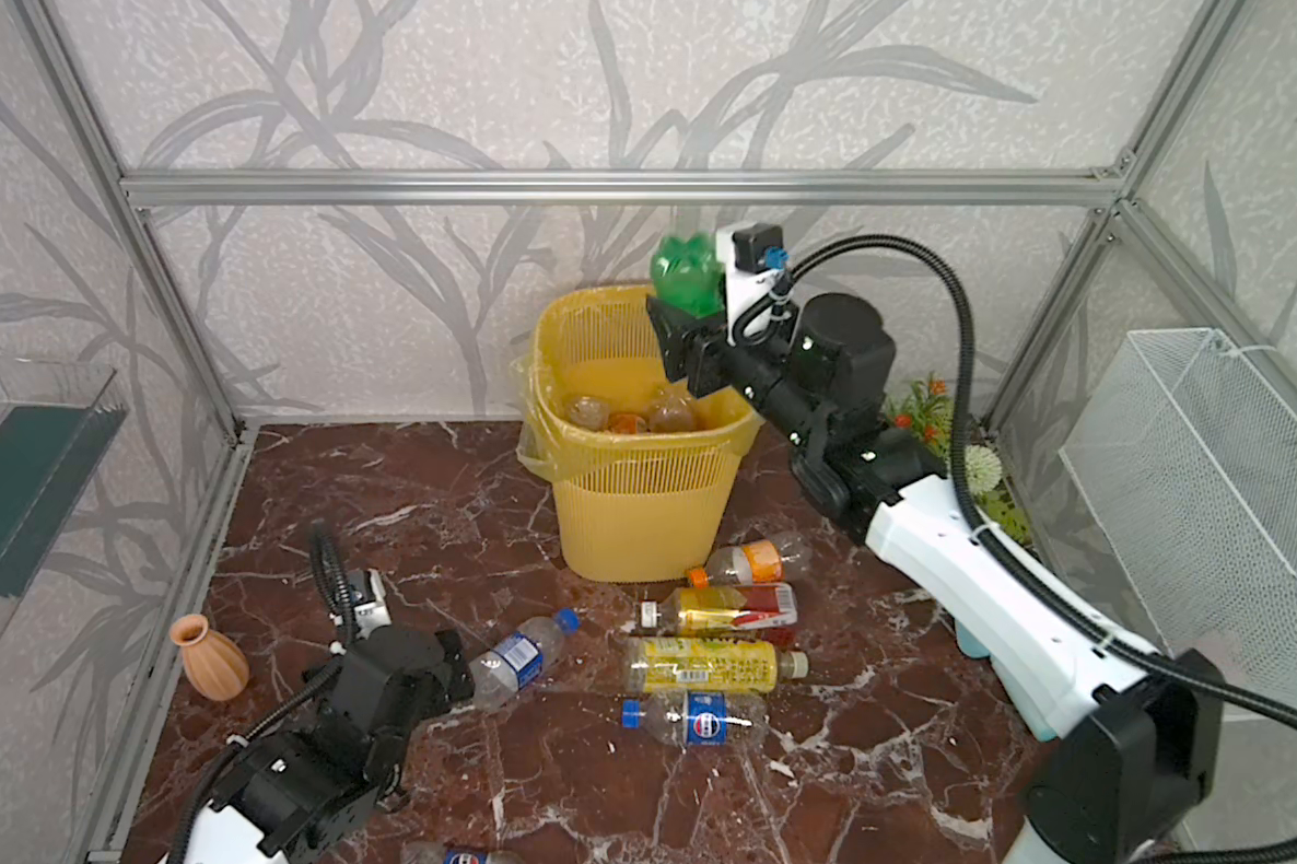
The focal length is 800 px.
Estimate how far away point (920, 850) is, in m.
0.84
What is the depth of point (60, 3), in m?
0.82
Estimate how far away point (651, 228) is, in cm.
101.7
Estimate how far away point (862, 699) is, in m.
0.95
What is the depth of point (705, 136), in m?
0.93
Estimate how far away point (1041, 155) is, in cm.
95.6
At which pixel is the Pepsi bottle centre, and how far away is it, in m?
(689, 720), 0.867 m
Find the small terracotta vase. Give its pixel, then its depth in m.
(214, 665), 0.887 m
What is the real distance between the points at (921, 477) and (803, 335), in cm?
13.1
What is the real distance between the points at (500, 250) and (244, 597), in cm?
55.8
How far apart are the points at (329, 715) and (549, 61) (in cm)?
70.8
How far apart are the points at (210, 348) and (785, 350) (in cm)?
86.1
